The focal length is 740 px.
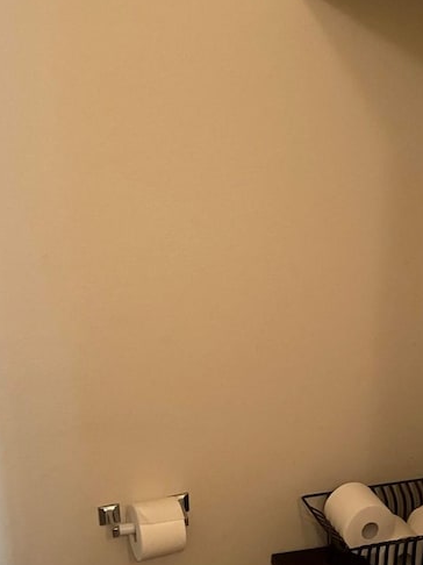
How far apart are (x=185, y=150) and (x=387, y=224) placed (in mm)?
486

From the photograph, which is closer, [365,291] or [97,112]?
[97,112]

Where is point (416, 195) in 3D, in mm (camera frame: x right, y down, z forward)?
(444, -188, 1631)

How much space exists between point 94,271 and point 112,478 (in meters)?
0.47

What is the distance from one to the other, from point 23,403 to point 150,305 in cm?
33

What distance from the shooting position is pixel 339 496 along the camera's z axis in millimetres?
1655

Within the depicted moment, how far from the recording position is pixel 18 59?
1.33 m

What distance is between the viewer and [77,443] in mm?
1557

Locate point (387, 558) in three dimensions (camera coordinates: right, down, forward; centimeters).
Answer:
(38, 60, 162)

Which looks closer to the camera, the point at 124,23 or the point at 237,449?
the point at 124,23

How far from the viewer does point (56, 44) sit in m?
1.34

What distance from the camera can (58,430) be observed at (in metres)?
1.54

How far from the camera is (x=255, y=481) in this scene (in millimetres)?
1712

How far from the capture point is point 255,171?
152cm

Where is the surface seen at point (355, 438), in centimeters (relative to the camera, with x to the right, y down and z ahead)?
(34, 37, 176)

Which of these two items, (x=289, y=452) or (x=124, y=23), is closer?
(x=124, y=23)

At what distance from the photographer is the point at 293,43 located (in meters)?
1.47

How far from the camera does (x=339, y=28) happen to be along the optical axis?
4.89 ft

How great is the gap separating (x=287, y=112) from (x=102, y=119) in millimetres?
376

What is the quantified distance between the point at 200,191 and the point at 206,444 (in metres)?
0.57

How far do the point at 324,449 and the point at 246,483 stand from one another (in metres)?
0.20
